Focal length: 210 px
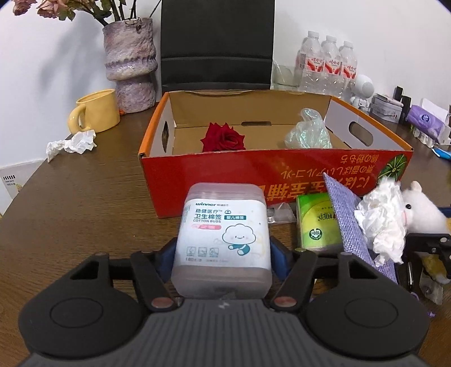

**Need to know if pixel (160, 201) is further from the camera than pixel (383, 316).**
yes

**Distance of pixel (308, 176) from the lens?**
About 19.1 cm.

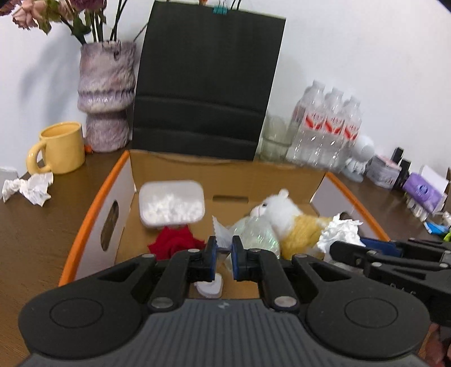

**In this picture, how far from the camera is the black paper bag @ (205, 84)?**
35.8 cm, roughly.

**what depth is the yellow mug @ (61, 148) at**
It's 29.3 cm away.

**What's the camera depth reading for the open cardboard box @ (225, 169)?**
31.4 cm or so.

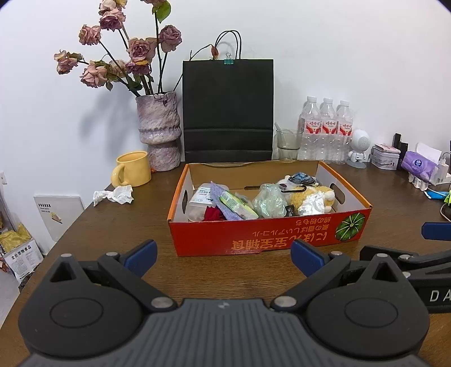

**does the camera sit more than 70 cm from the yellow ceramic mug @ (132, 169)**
no

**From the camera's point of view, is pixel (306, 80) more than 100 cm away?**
no

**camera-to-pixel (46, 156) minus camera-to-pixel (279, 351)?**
by 71.1 cm

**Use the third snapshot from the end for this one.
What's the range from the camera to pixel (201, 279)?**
About 11.1 cm.

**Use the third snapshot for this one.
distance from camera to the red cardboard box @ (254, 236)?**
Roughly 30.0 cm.

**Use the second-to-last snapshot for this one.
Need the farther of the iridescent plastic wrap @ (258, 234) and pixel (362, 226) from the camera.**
Pixel (362, 226), it's more distant.

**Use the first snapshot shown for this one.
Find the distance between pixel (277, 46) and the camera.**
The camera is 49.0 cm from pixel (277, 46).

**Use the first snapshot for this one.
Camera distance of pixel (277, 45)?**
I'd estimate 48.8 cm.

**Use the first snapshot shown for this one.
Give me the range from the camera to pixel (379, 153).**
It's 18.7 cm away.

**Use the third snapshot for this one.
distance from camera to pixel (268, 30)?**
Roughly 53.3 cm from the viewpoint.

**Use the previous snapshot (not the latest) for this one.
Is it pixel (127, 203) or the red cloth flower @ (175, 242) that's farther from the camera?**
Pixel (127, 203) sits farther back.

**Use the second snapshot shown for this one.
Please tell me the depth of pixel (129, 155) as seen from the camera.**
I'd say 27.6 cm.

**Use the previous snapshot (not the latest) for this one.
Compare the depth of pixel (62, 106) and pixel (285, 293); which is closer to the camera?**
Pixel (285, 293) is nearer the lens.

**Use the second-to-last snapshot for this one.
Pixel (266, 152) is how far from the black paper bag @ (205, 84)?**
22.8 cm or so.

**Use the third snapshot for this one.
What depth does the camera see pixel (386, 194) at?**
Close to 47.4 cm.

